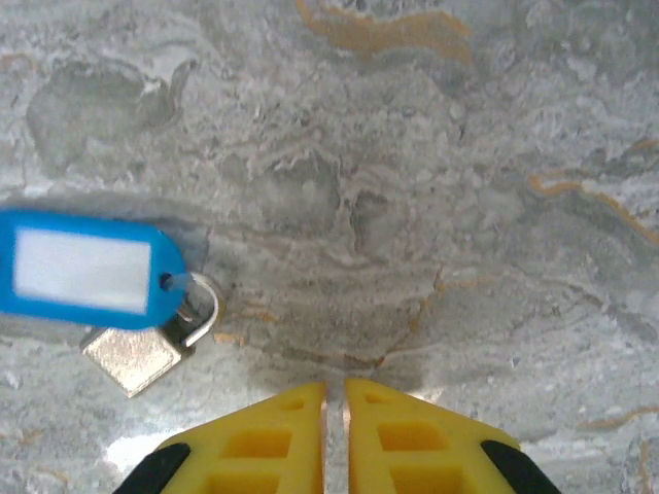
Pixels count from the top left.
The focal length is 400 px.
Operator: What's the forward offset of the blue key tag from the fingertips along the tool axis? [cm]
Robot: 0.6 centimetres
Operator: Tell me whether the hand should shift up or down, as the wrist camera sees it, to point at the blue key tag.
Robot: up
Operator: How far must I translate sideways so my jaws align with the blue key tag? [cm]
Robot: left: 5.5 centimetres
